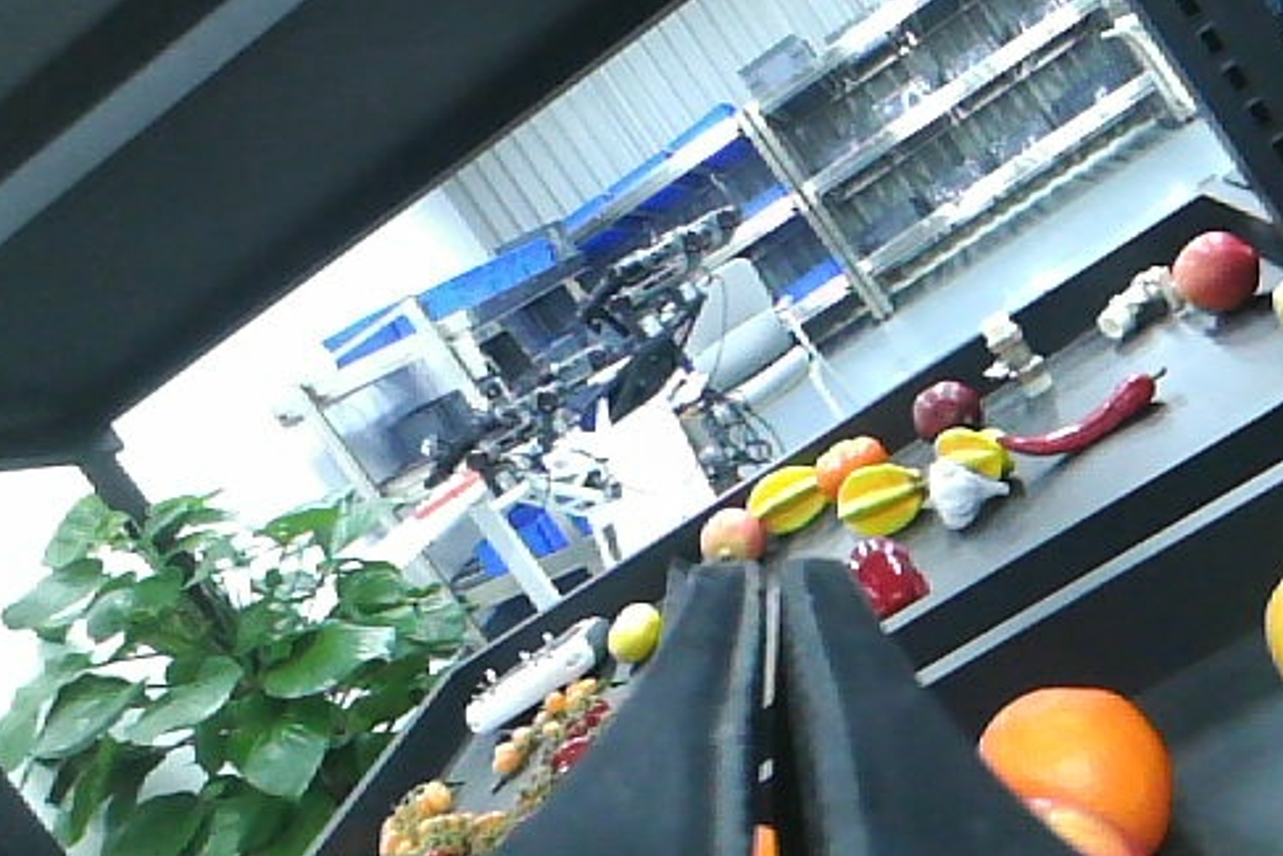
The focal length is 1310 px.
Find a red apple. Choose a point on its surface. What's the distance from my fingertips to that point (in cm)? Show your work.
Where the fingertips would meet: at (762, 655), depth ≈ 12.0 cm
Red apple: at (1215, 272), depth ≈ 128.1 cm
Ahead = object depth - fingertip depth = 128.1 - 12.0 = 116.1 cm
Right of the fingertips ≈ 44.3 cm
Down from the fingertips ≈ -8.6 cm
Straight-line distance = √(ahead² + right² + down²) = √(116.1² + 44.3² + (-8.6)²) = 124.6 cm
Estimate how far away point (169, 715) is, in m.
2.214
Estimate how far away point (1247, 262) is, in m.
1.280
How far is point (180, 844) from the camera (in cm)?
220.2
